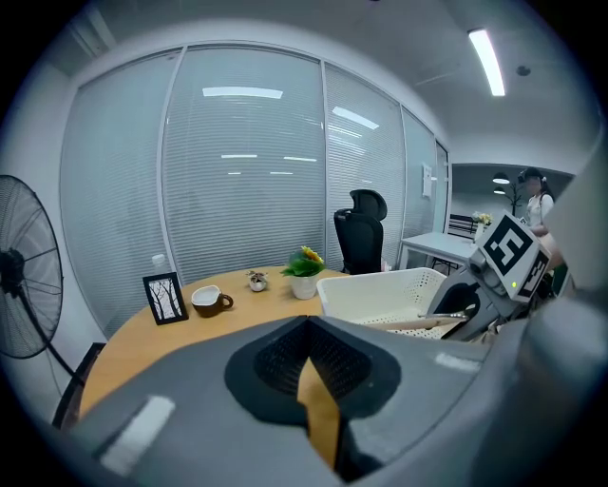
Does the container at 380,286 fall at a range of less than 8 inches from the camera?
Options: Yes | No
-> No
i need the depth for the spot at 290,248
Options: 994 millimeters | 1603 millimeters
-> 994 millimeters
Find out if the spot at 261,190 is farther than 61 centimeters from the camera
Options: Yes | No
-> Yes
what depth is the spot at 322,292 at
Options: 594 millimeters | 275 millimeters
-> 275 millimeters
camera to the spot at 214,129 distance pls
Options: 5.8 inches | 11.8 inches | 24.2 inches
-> 24.2 inches
